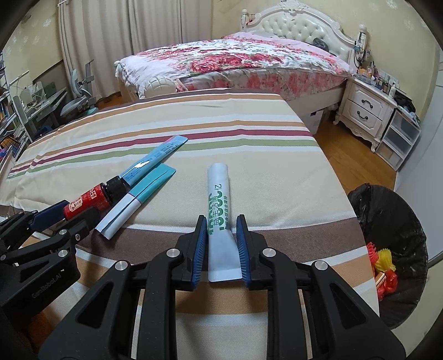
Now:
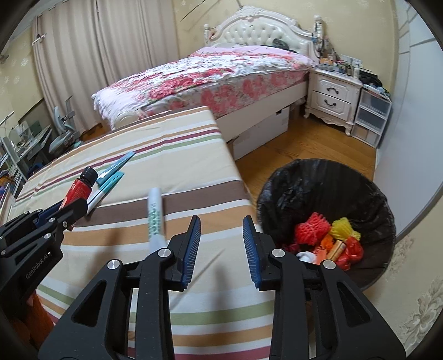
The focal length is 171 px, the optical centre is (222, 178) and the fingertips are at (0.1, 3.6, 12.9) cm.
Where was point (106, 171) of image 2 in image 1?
[140, 160]
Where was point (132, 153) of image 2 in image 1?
[183, 138]
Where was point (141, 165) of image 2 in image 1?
[207, 161]
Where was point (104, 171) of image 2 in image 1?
[137, 160]
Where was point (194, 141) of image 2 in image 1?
[288, 142]
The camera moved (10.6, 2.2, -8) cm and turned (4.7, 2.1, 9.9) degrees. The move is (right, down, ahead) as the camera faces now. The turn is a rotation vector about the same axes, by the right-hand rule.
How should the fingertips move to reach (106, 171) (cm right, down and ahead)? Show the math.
In image 1: (140, 160)
Lens distortion: too large to triangulate
Depth by eye ≈ 24.0 cm
Right of the camera ≈ -19.5 cm
Down from the camera ≈ -1.3 cm
From the fingertips = (right, down, depth) - fingertips = (-19.5, -1.3, 24.0) - (0.1, 3.6, 12.9) = (-19.6, -4.9, 11.1) cm
Between the fingers? no
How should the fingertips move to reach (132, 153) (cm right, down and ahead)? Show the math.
In image 1: (183, 138)
Lens distortion: too large to triangulate
Depth by eye ≈ 27.6 cm
Right of the camera ≈ -16.2 cm
Down from the camera ≈ -4.5 cm
From the fingertips = (right, down, depth) - fingertips = (-16.2, -4.5, 27.6) - (0.1, 3.6, 12.9) = (-16.3, -8.1, 14.7) cm
Between the fingers? no
